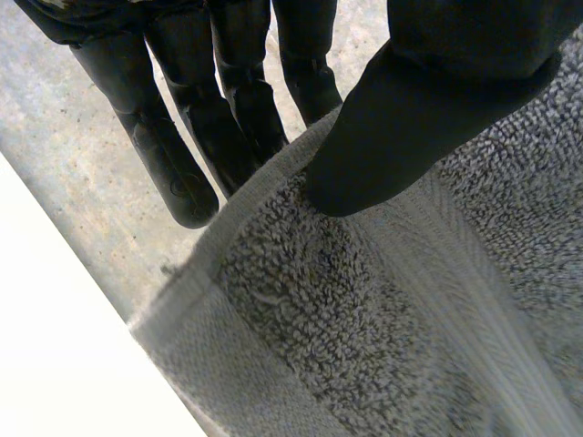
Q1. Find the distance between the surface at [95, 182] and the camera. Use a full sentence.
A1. By my estimate, the surface at [95, 182] is 28.2 in from the camera.

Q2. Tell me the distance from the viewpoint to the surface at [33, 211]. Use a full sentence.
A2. From the lens, the surface at [33, 211] is about 28.0 in away.

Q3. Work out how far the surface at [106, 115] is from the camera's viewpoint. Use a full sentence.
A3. Measured from the camera, the surface at [106, 115] is 28.2 in away.

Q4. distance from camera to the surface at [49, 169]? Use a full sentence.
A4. The range from the camera to the surface at [49, 169] is 28.3 in.

